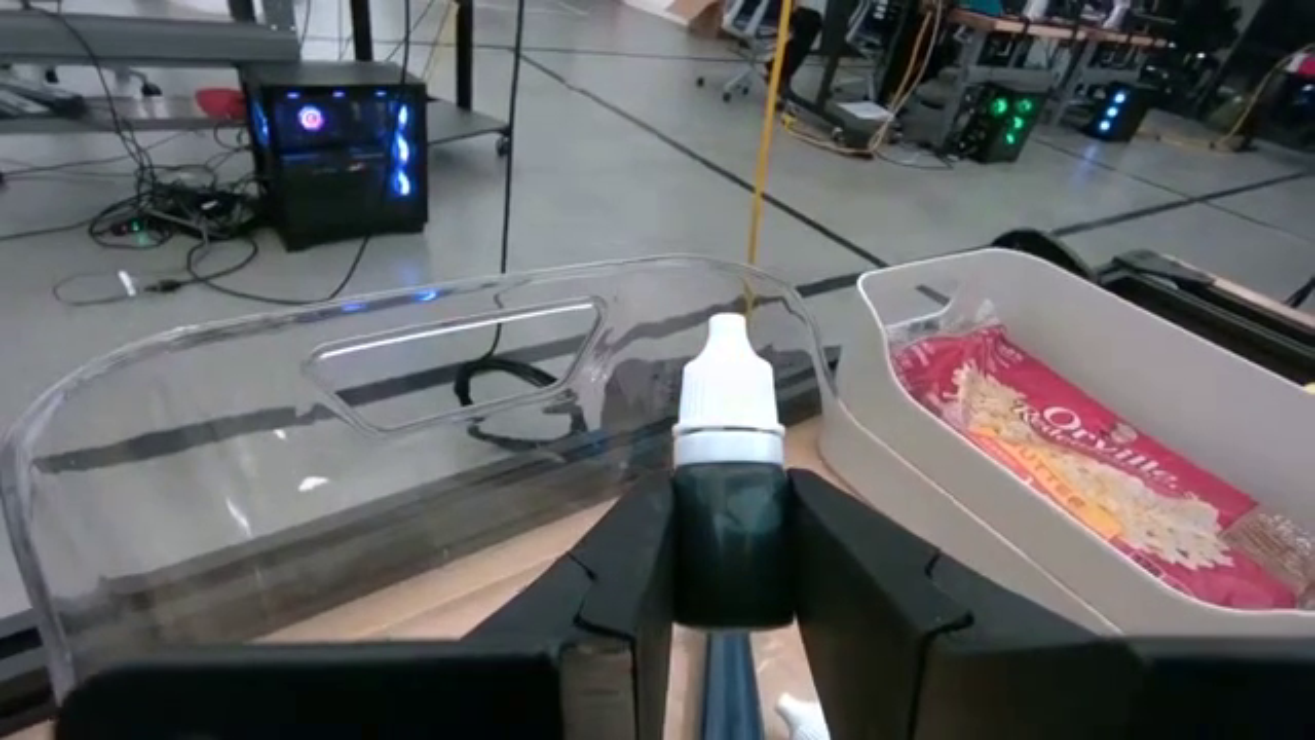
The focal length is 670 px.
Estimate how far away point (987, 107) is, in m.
3.839
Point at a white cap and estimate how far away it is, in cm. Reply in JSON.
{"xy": [728, 428], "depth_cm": 9.9}
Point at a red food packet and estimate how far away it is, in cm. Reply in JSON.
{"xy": [1161, 510], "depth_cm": 24.1}
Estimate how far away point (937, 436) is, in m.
0.235
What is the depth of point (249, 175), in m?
2.188
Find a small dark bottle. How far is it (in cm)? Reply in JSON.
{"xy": [728, 482], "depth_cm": 9.5}
